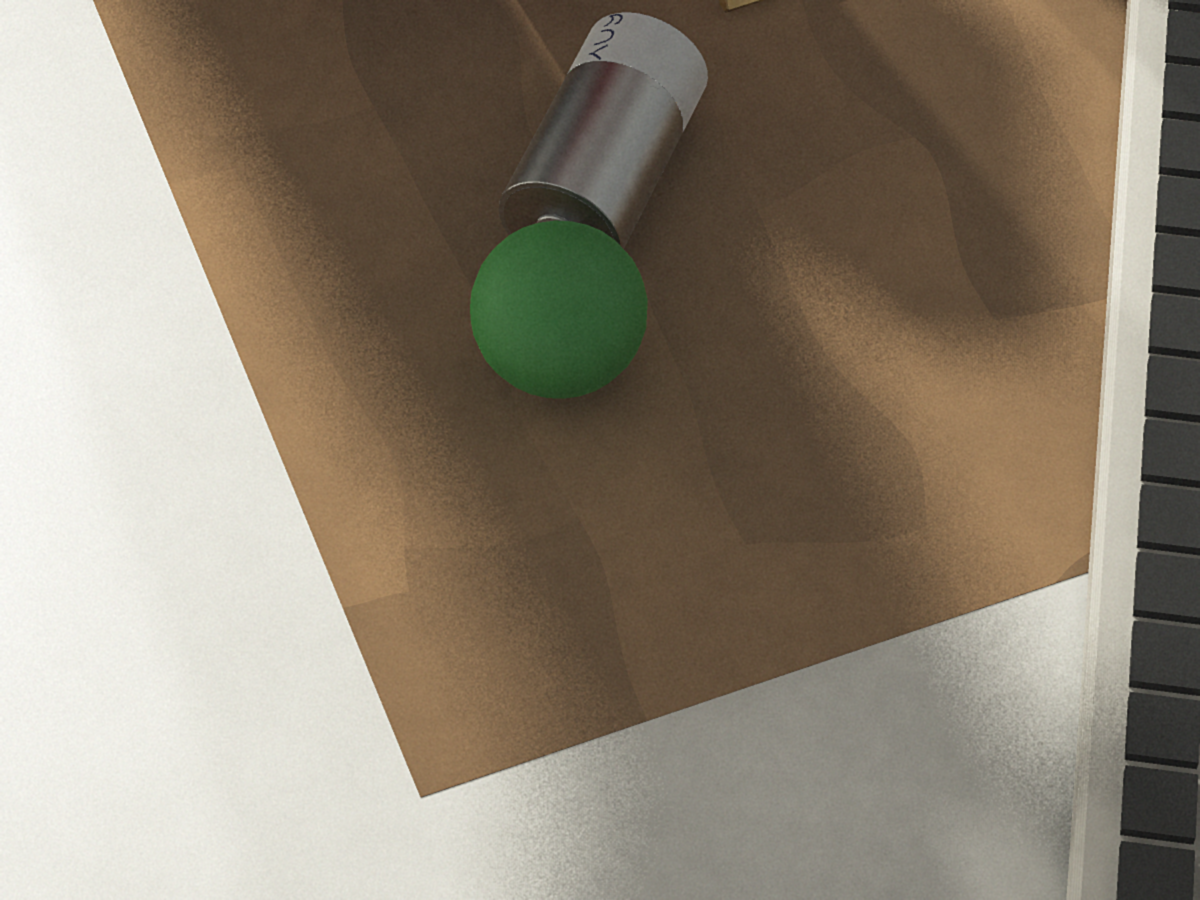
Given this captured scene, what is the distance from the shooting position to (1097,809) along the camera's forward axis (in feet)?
2.318

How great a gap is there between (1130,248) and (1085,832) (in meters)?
0.165

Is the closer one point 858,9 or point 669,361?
point 669,361

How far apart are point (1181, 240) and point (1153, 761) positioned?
14.8 cm

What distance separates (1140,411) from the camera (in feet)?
2.523

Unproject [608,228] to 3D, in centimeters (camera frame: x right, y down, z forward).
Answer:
(0.2, -5.4, 78.8)

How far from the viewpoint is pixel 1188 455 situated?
2.487ft

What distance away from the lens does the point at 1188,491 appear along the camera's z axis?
2.468 feet

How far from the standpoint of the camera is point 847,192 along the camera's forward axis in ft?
2.708

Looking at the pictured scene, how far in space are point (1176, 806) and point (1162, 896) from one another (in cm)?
2.3

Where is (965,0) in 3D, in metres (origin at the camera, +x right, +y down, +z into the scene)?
(0.098, -0.121, 0.864)

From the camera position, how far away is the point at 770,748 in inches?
28.79

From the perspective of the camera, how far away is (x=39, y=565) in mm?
758

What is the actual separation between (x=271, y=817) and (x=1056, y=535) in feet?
0.647

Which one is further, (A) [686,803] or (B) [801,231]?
(B) [801,231]

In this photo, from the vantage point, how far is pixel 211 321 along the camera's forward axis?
2.624ft

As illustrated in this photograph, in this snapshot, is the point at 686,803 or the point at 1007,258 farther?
the point at 1007,258
